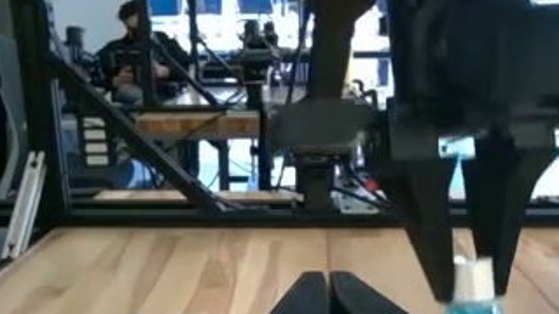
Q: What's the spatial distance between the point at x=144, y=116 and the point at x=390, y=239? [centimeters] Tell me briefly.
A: Measured point to point, the point at x=144, y=116 and the point at x=390, y=239 are 122.0 cm apart.
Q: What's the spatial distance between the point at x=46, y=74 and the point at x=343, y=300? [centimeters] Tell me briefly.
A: Measured point to point, the point at x=46, y=74 and the point at x=343, y=300 are 71.4 cm apart.
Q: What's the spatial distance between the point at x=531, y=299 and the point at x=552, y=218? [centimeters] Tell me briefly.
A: Measured point to point, the point at x=531, y=299 and the point at x=552, y=218 are 23.5 cm apart.
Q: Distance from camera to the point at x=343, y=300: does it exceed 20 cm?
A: no
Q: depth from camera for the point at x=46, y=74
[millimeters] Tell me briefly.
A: The range from the camera to the point at x=46, y=74 is 724 mm.
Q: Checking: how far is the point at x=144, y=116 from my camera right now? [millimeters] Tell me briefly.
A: The distance between the lens and the point at x=144, y=116 is 1761 mm.
